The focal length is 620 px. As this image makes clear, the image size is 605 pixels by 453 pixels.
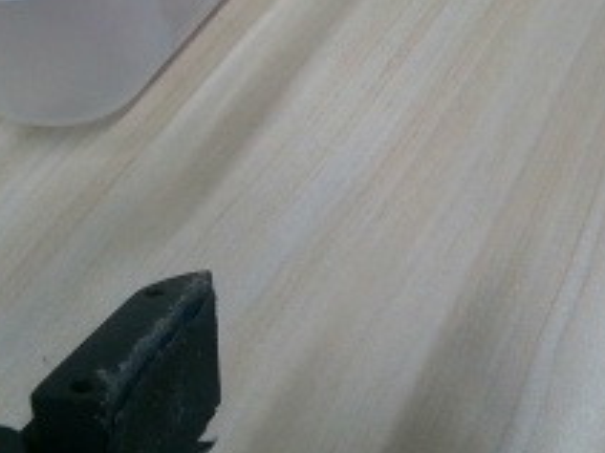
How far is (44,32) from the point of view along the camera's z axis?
118 mm

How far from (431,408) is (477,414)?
0.01 m

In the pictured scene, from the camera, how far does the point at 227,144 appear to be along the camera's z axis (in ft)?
0.53

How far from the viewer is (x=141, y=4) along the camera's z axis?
0.439 ft

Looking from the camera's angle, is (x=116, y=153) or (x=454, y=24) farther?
(x=454, y=24)

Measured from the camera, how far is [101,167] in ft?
0.51

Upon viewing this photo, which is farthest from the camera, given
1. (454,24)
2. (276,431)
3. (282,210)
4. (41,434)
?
(454,24)

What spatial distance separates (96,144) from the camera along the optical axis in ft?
0.52

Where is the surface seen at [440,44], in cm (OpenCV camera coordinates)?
(4.0, -5.2, 17.9)

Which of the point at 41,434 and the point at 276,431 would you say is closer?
the point at 41,434

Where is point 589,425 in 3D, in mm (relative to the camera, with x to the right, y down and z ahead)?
(65, 45, 132)

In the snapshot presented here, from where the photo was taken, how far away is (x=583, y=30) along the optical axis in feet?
0.61

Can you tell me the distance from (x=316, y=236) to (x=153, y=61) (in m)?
0.06

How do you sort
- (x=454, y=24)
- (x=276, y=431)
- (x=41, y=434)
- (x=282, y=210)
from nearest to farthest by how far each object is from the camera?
1. (x=41, y=434)
2. (x=276, y=431)
3. (x=282, y=210)
4. (x=454, y=24)

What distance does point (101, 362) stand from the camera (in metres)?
0.07

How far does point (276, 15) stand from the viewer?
0.18 m

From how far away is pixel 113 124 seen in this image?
161mm

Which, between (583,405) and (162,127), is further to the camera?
(162,127)

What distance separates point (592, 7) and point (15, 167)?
0.557 feet

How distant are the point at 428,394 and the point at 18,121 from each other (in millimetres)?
115

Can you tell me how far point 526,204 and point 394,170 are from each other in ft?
0.12

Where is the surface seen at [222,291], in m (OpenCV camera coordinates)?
(-0.018, 0.015, 0.143)

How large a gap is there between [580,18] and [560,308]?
0.320ft
